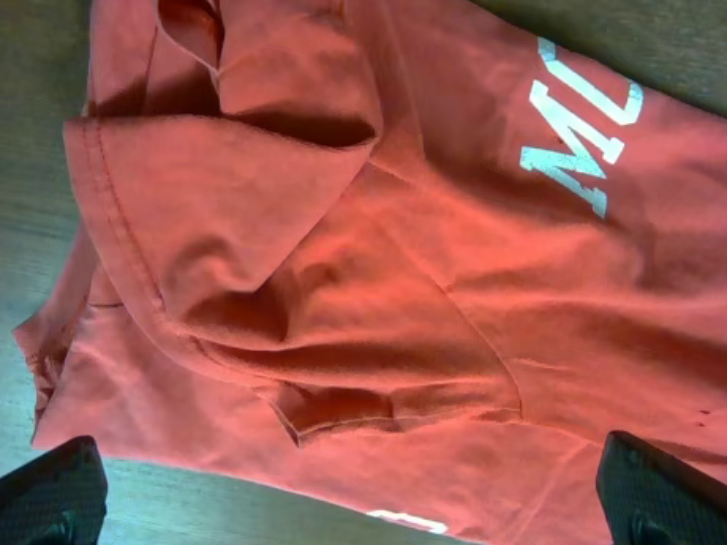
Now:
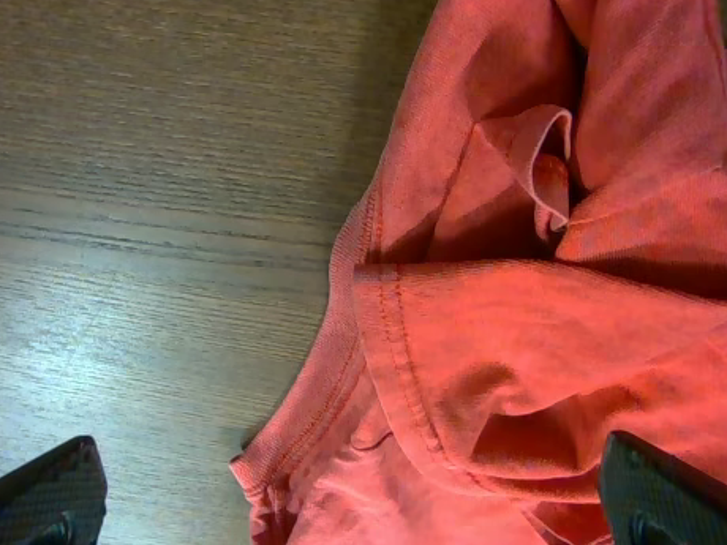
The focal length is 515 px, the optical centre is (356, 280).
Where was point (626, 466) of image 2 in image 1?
on the gripper
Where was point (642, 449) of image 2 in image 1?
on the gripper
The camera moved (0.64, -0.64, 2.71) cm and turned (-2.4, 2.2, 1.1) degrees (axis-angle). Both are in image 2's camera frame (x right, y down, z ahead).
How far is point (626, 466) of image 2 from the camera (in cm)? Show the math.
Match in image 1: it moves with the camera, so can't triangulate
Estimated depth ≈ 8.6 cm
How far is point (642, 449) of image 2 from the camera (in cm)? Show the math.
Match in image 1: it moves with the camera, so can't triangulate
Estimated depth ≈ 8.4 cm
